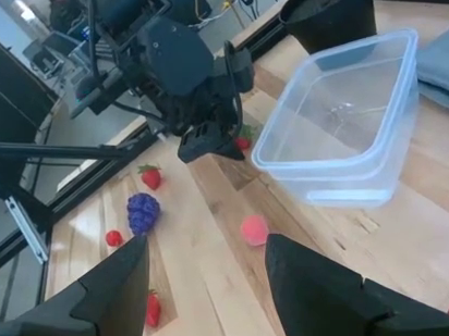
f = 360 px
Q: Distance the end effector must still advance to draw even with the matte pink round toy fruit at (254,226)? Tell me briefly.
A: About 244 millimetres, forward only.
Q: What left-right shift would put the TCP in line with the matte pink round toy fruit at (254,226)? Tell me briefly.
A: That's 72 millimetres right.
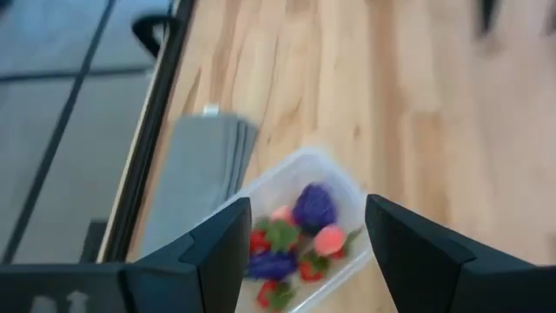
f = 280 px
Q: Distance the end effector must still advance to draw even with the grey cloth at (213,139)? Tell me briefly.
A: About 285 millimetres, forward only.
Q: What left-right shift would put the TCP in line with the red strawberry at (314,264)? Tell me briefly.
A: That's 24 millimetres right.
